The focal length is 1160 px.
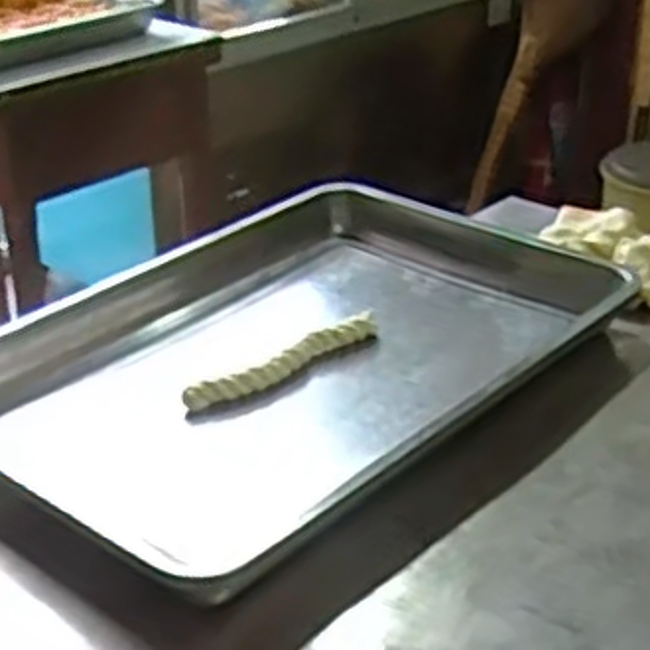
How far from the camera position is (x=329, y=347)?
1128mm

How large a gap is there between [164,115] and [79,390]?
2.355ft

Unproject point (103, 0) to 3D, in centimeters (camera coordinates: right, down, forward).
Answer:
(-34.0, -49.6, 178.4)

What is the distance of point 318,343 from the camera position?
1124 mm

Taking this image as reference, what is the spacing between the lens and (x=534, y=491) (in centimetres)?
94.5

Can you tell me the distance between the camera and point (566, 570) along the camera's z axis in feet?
2.760

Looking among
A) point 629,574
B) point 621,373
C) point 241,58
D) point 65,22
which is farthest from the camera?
point 241,58

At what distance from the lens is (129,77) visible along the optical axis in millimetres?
1633

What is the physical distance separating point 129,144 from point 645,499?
3.327 feet

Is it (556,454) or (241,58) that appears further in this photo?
(241,58)

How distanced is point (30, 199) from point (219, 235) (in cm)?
41.8

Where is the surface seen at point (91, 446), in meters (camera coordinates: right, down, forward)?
(-0.203, 0.105, 0.997)

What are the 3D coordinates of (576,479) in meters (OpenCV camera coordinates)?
(0.206, 0.127, 0.957)

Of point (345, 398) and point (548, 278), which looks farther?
point (548, 278)

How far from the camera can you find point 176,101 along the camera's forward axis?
1.705 meters

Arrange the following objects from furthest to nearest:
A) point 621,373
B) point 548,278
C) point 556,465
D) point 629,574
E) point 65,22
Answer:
point 65,22 > point 548,278 > point 621,373 > point 556,465 > point 629,574

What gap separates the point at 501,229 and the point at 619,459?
0.420m

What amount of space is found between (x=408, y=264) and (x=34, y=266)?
0.607m

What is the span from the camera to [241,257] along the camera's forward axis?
132.2cm

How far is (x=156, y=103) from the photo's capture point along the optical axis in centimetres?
168.0

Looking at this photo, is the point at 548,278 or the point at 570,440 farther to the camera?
the point at 548,278

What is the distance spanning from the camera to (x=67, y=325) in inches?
45.06

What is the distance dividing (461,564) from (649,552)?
0.137m
